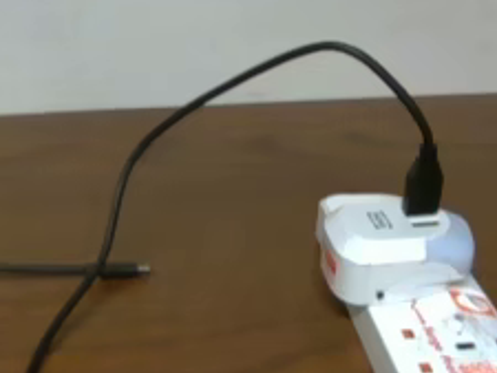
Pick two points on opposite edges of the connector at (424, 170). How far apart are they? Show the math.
Real size ≈ 3.5 cm
Edge pixels: (419, 214), (428, 144)
Size in pixels = √((428 - 419)² + (214 - 144)²) = 71 px
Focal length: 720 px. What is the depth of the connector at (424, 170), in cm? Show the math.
Depth = focal length · real size / size in pixels = 720 · 3.5 / 71 = 35.5 cm
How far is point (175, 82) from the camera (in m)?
0.602
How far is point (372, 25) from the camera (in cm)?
58.8
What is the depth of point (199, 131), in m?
0.574
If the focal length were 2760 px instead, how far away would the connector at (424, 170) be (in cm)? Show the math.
Depth = focal length · real size / size in pixels = 2760 · 3.5 / 71 = 136.1 cm
